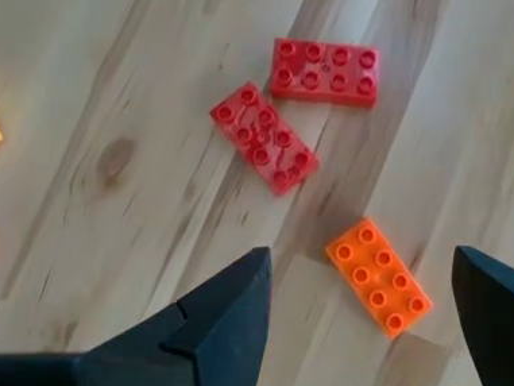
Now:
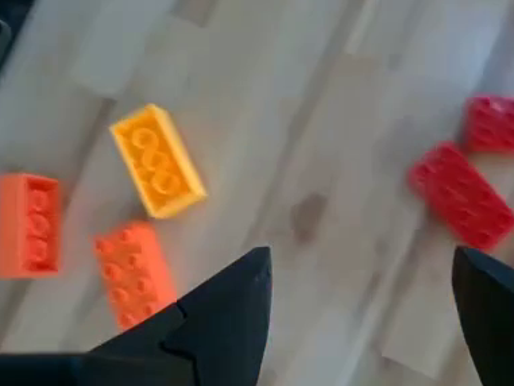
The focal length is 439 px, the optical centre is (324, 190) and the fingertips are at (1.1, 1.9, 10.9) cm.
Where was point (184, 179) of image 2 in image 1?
out of view
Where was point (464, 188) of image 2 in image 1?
[264, 129]
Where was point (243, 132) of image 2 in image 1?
[46, 73]
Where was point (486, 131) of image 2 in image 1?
[286, 74]
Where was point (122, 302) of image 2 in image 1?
out of view
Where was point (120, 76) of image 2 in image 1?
out of view
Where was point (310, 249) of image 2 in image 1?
[118, 194]
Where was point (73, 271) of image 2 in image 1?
out of view
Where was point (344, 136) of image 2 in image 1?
[155, 81]
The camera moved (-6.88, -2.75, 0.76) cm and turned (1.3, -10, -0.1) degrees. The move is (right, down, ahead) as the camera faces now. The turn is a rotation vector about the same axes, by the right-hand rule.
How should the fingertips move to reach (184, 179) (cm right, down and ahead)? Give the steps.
In image 1: out of view, so can't triangulate
Estimated depth ~ 26.8 cm
Right of the camera = (x - centre x) * depth / focal length = (184 - 324) * 26.8 / 439 = -8.5 cm
Down from the camera = (y - centre y) * depth / focal length = (179 - 190) * 26.8 / 439 = -0.7 cm
From the fingertips = (right, down, depth) - fingertips = (-8.5, -0.7, 26.8) - (1.1, 1.9, 10.9) = (-9.6, -2.6, 15.9) cm
Would closing now pinch that exact spot? no
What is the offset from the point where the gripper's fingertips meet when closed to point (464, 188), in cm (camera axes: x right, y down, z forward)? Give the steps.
In image 1: (264, 129)
Lens distortion: small
Without the rotation = (264, 129) rotated by (-1.3, 10, 0.1) degrees = (341, 140)
Shift in x = 341 - 464 = -123 px
Pixels from centre = 341 - 324 = 17 px
Depth = (focal length * move right - pixels from centre * move ahead) / shift = (439 * (-6.88) - 17 * 0.76) / (-123) = (-3020.32 - 12.92) / (-123) = -3033.24 / (-123) = 24.7 cm
Right of the camera = (x - centre x) * depth / focal length = (464 - 324) * 24.7 / 439 = 7.9 cm
Down from the camera = (y - centre y) * depth / focal length = (188 - 190) * 24.7 / 439 = -0.1 cm
From the fingertips = (right, down, depth) - fingertips = (7.9, -0.1, 24.7) - (1.1, 1.9, 10.9) = (6.8, -2.0, 13.8) cm
Would closing now pinch that exact spot? no
